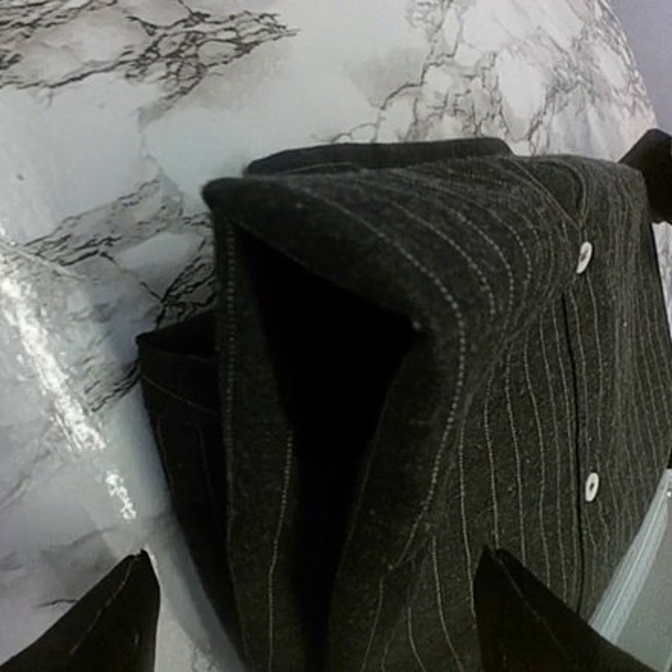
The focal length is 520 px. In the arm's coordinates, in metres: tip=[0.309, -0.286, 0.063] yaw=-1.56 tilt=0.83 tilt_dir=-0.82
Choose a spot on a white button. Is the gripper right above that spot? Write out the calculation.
White button: pixel (593, 484)
Spot straight below the gripper: (316, 583)
Gap right in the picture ≈ 0.138 m
Gap up in the picture ≈ -0.007 m (as if seen from straight overhead; perspective puts the point's pixel above the landing spot)
Picture right, in the arm's axes = (cos(yaw), sin(yaw)) = (cos(-1.56), sin(-1.56)) = (0.011, -1.000)
Picture up, in the arm's axes = (-sin(yaw), cos(yaw)) = (1.000, 0.011)
Move = gap right × picture right + gap up × picture up = 0.138 × (0.011, -1.000) + (-0.007) × (1.000, 0.011) = (-0.005, -0.138) m
Target = tip + move = (0.309, -0.286) + (-0.005, -0.138) = (0.304, -0.424) m
Distance to move = √((-0.005)² + (-0.138)²) = 0.138 m
Lined up (within 0.02 m)? 0.138 ≥ 0.02, so no
